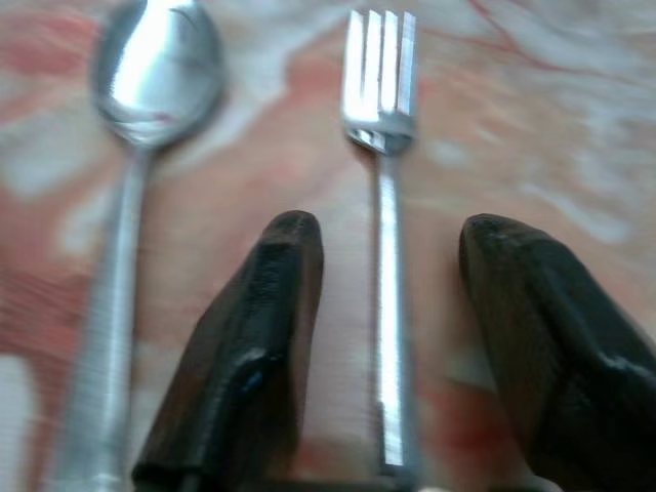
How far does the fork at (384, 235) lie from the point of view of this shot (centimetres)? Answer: 10.8 centimetres.
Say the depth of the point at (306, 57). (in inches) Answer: 5.8 inches.
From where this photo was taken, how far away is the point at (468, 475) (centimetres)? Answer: 7.9 centimetres.
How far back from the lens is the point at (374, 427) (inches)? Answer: 3.3 inches.
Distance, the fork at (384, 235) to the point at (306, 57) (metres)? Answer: 0.079 metres.
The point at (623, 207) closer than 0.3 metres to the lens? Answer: Yes.
